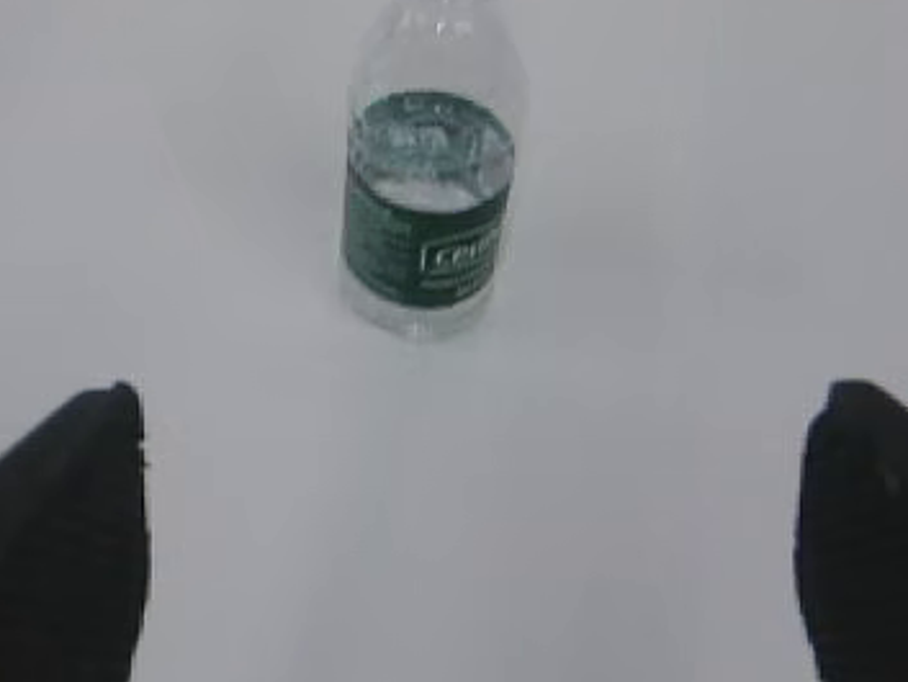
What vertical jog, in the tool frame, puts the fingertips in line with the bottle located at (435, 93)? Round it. You'd move 7 cm down.
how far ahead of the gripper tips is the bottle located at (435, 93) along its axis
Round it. 27 cm along the approach axis.
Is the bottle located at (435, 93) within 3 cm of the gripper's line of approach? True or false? false
